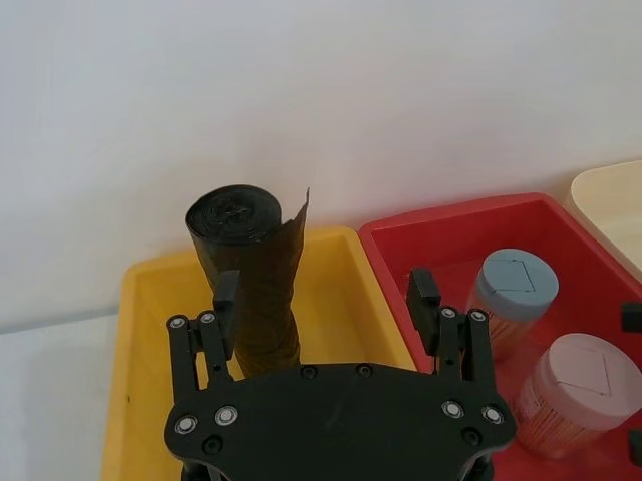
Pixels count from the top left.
**Question:** Depth estimate for the yellow bin located at x=150, y=301, please. Answer in a sentence.
**Answer:** It's about 0.339 meters away.

**Question:** Could you estimate how much farther the spot at pixel x=112, y=310 is from the camera than the spot at pixel x=363, y=286? Tell me briefly.
**Answer:** 0.079 meters, approximately.

**Question:** Give the 3D distance separating the spot at pixel x=112, y=310 and the yellow bin located at x=150, y=301. Tell me briefly.
**Answer:** 0.095 meters

**Question:** Distance, the spot at pixel x=512, y=145 to the spot at pixel x=137, y=149? Answer in a sentence.
**Answer:** I get 0.338 meters.

**Question:** How far is the spot at pixel x=391, y=199 from where the picture was taken? Answer in a sentence.
**Answer:** The camera is 0.392 meters from the spot at pixel x=391, y=199.

**Question:** The spot at pixel x=507, y=230 is how far from the camera? Tell me briefly.
**Answer:** Looks like 0.415 meters.

**Question:** At what distance from the camera does the spot at pixel x=512, y=145 appear? Tell me briefly.
**Answer:** Somewhere near 0.385 meters.

**Question:** distance camera the spot at pixel x=137, y=149
Tell me briefly.
**Answer:** Depth: 0.293 meters.

